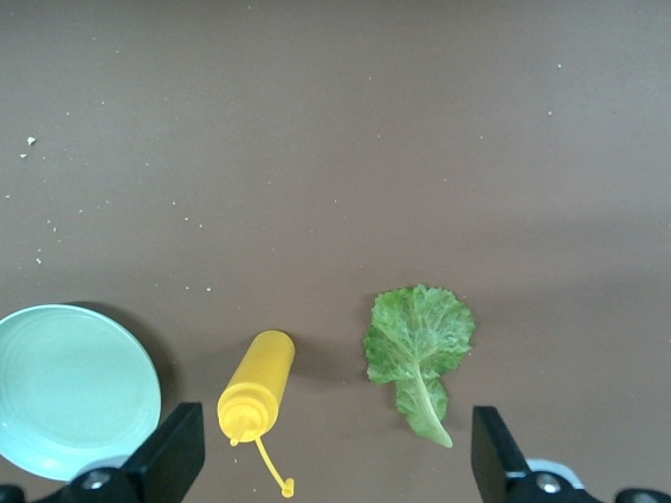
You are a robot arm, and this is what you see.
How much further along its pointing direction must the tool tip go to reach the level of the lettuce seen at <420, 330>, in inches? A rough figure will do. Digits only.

12

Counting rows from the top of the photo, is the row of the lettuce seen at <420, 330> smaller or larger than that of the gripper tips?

Smaller.

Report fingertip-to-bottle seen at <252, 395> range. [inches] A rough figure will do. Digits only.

8

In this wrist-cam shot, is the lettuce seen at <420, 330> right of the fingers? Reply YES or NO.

YES.

